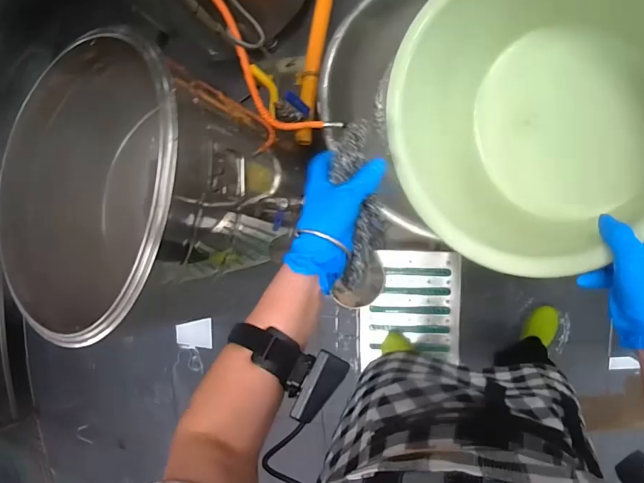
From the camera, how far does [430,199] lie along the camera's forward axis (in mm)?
443

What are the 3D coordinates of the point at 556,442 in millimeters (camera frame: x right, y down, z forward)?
(231, 216, 377)

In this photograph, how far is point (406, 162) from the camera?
17.79 inches

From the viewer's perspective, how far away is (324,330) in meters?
1.291

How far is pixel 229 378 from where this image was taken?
341mm

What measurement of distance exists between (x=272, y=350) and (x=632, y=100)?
1.455 ft

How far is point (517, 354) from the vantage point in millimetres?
1014

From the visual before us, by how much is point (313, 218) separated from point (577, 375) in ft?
3.416

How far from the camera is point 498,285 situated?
3.893ft

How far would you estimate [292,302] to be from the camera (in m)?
0.380

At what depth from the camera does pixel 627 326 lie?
27.1 cm

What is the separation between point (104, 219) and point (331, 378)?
887mm

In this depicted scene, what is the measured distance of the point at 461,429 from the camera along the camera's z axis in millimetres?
389

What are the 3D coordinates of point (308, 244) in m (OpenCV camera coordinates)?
(-0.012, 0.003, 0.397)

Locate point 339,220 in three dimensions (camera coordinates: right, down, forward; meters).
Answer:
(0.016, -0.019, 0.416)
